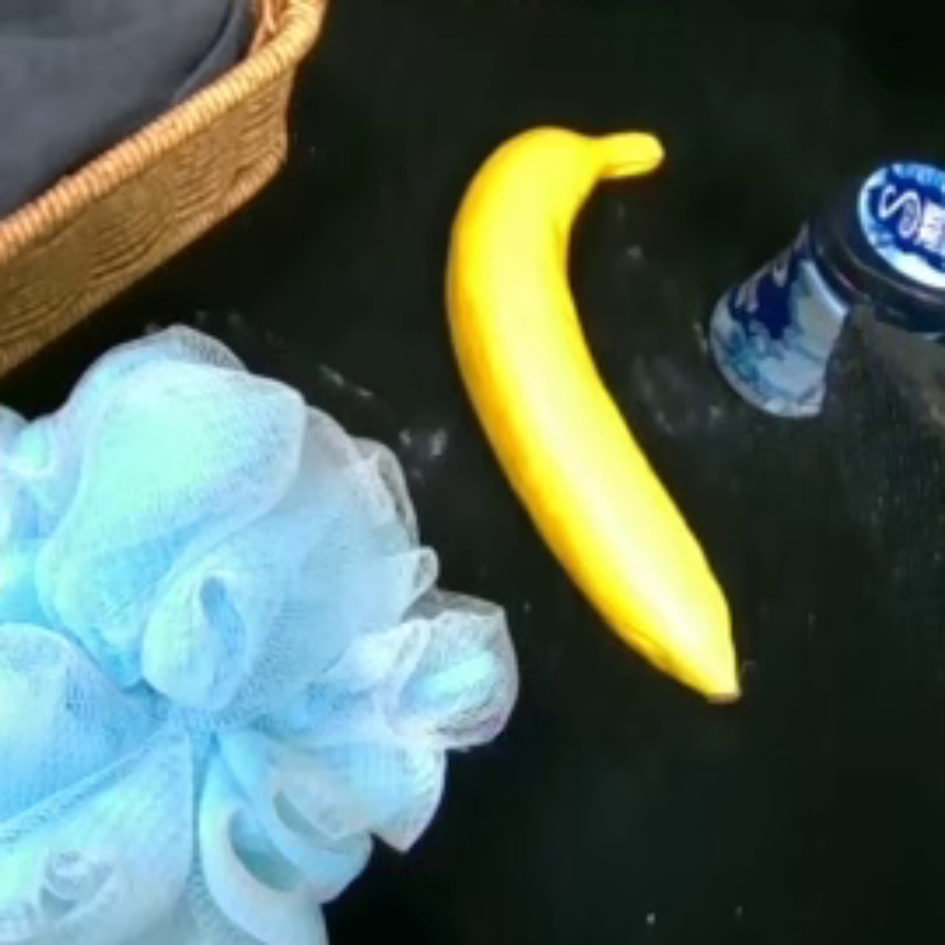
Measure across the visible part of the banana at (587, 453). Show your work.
Real size: about 15.6 cm
Opposite edges: (539, 130), (614, 632)
Size in the image = sqrt((614 - 539)^2 + (632 - 130)^2) = 508 px
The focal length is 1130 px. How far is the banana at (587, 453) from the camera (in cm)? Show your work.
Depth = focal length * real size / size in the image = 1130 * 15.6 / 508 = 34.7 cm
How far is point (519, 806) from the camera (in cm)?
30.4
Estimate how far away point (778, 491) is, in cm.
35.3
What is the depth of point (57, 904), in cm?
19.8
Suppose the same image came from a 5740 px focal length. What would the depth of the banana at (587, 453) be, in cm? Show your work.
Depth = focal length * real size / size in the image = 5740 * 15.6 / 508 = 176.3 cm
